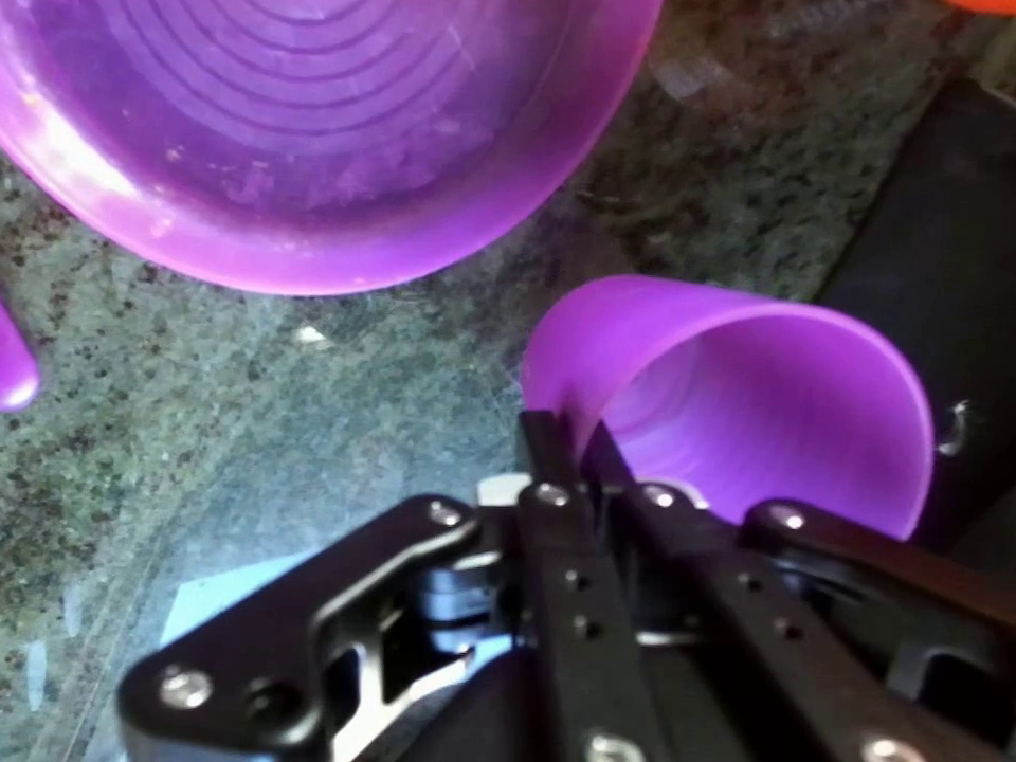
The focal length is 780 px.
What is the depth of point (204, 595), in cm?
26.9
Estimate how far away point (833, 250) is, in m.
0.246
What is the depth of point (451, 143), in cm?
22.2
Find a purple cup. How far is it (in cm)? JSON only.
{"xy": [755, 395], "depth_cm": 20.2}
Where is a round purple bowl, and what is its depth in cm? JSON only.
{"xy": [304, 144], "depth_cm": 21.9}
